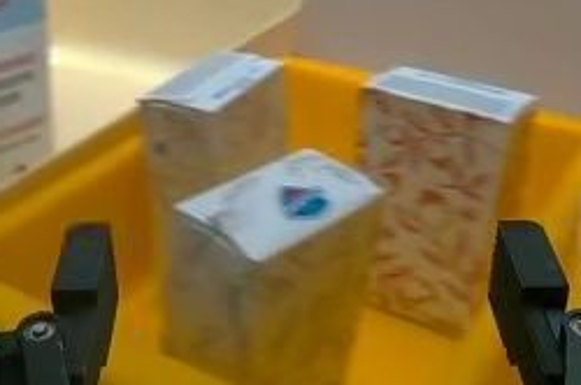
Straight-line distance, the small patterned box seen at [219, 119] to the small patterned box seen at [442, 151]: 88 millimetres.
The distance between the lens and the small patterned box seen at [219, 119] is 348 millimetres.
